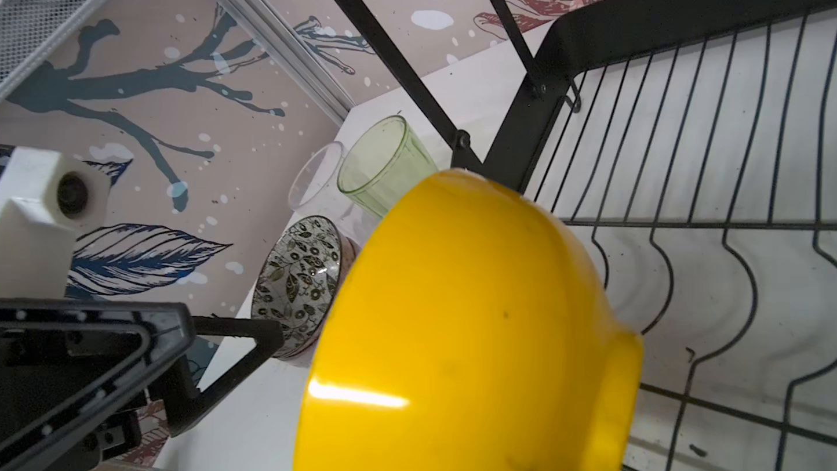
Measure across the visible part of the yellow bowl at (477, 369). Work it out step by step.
True size ≈ 6.6 cm
Edge pixels: (318, 349), (628, 431)
Apparent size = sqrt((628 - 318)^2 + (431 - 349)^2) = 321 px
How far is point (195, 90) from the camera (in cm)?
59.4
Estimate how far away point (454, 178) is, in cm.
9.8
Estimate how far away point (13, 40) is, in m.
0.416
